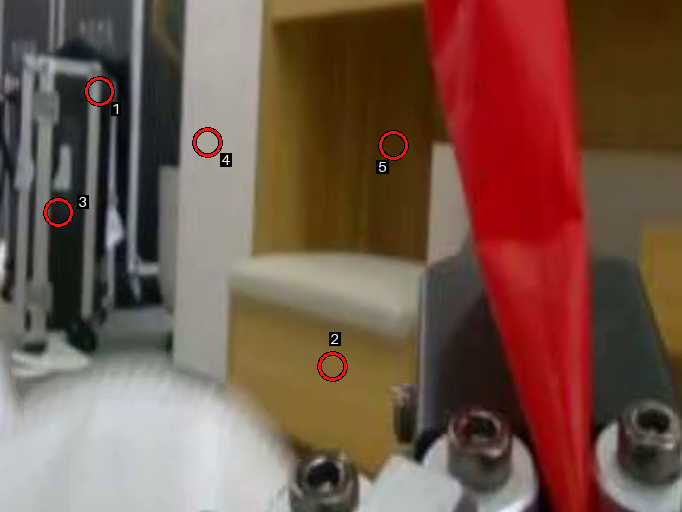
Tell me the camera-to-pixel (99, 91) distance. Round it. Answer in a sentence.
From the viewpoint of this photo, pixel (99, 91) is 2.7 meters away.

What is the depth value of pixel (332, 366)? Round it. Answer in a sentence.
In camera coordinates, pixel (332, 366) has a depth of 0.9 meters.

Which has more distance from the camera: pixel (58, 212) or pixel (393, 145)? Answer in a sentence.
Between pixel (393, 145) and pixel (58, 212), the more distant from the lens is pixel (58, 212).

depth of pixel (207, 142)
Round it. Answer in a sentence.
In this image, the depth of pixel (207, 142) is roughly 2.2 meters.

